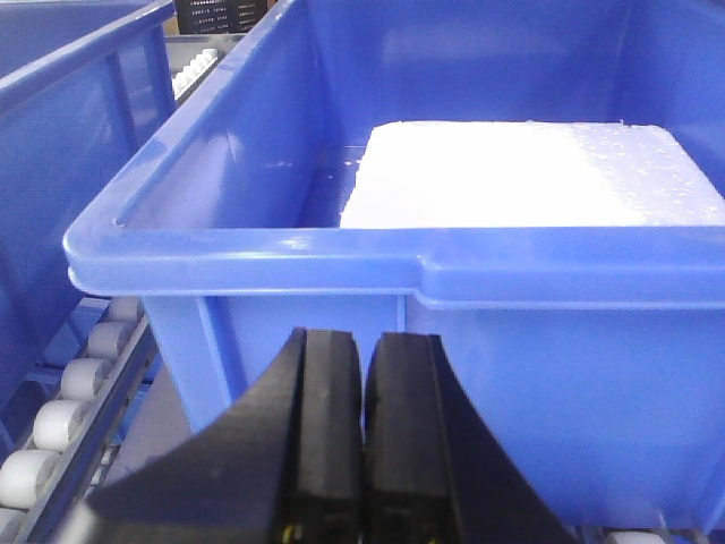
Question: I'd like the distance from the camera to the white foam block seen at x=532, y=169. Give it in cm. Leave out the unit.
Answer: 40.5

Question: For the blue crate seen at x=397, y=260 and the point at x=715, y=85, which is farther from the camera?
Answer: point at x=715, y=85

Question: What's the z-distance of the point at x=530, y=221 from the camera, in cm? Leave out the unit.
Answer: 34.3

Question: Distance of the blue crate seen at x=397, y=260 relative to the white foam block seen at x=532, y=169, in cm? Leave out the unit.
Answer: 27.8

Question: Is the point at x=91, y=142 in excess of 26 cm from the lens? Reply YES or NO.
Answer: YES

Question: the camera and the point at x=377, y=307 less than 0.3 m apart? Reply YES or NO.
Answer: YES

